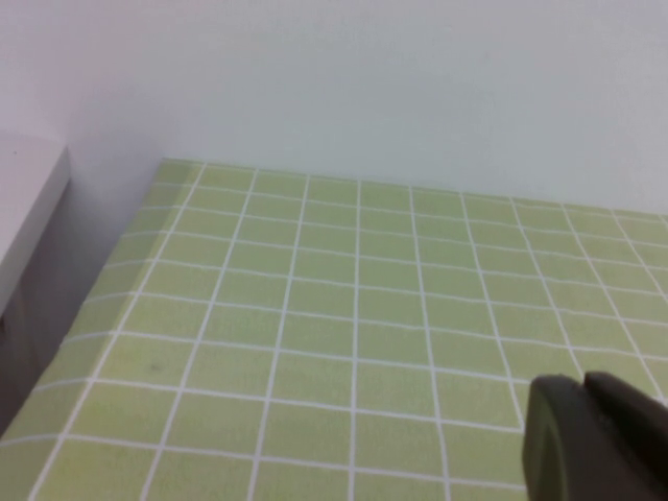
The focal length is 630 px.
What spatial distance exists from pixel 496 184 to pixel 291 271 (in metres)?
0.23

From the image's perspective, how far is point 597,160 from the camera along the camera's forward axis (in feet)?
1.79

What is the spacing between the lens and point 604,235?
20.68 inches

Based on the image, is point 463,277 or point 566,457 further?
point 463,277

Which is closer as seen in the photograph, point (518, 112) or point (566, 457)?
point (566, 457)

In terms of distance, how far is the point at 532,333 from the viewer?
41.1 centimetres

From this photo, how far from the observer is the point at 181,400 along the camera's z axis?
33.2 cm

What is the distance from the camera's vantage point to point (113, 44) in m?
0.48

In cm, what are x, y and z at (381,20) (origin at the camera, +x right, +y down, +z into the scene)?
(3.8, -18.2, 47.4)

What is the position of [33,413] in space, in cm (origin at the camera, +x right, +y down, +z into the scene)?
(-14.6, 7.4, 31.6)

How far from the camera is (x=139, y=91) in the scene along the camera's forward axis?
505 mm

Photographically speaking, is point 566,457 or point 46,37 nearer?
point 566,457

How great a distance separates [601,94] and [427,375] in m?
0.29

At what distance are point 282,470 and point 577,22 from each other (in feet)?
1.28

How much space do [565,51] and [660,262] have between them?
7.06 inches

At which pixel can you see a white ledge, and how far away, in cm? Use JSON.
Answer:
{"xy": [26, 209], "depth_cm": 44.7}

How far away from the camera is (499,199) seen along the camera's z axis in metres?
0.56

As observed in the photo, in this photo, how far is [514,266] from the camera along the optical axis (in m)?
0.47
